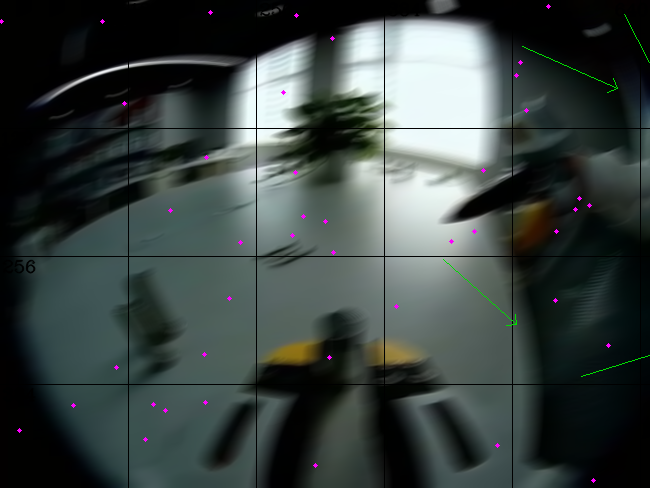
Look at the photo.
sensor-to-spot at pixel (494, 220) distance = 186.1 centimeters
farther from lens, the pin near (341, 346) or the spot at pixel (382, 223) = the spot at pixel (382, 223)
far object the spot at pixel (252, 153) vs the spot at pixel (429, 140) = the spot at pixel (252, 153)
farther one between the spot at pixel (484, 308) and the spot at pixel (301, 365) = the spot at pixel (484, 308)
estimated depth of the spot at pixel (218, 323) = 16.7 centimeters
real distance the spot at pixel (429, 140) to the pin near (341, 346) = 242.6 centimeters
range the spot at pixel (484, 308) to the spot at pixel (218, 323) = 28.6 centimeters
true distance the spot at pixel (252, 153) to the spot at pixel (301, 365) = 410.4 centimeters
